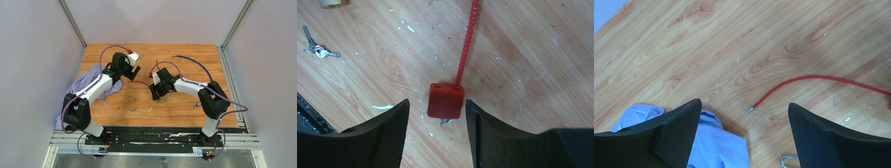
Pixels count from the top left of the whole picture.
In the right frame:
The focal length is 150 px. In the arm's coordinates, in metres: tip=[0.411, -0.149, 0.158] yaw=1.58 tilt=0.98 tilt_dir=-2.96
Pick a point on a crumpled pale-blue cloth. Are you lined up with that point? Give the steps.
Crumpled pale-blue cloth: pixel (713, 143)
Where the gripper would land if lowered vertically: (764, 101)
Error right in the image ≈ -0.071 m
Error up in the image ≈ -0.066 m
Image right, in the arm's axes = (cos(yaw), sin(yaw)) = (cos(1.58), sin(1.58)) = (-0.009, 1.000)
Image up, in the arm's axes = (-sin(yaw), cos(yaw)) = (-1.000, -0.009)
Move = error right × image right + error up × image up = -0.071 × (-0.009, 1.000) + (-0.066) × (-1.000, -0.009) = (0.067, -0.070) m
Goal = tip + move = (0.411, -0.149) + (0.067, -0.070) = (0.478, -0.219) m
Distance to move = √(0.067² + (-0.070)²) = 0.097 m
Lined up (within 0.02 m)? 0.097 ≥ 0.02, so no
